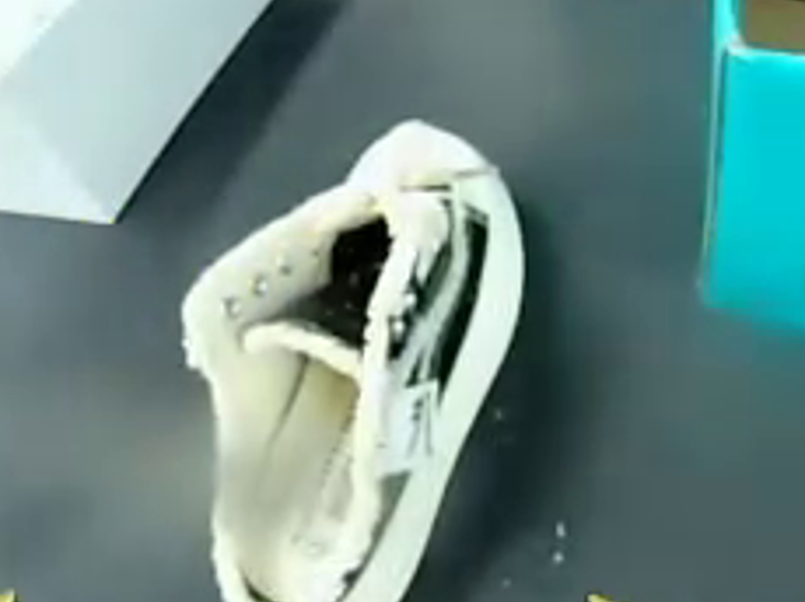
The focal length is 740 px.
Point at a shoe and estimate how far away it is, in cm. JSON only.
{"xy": [393, 355], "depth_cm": 27.4}
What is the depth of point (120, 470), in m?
0.398
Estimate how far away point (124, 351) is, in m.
0.445
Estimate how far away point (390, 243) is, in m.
0.329
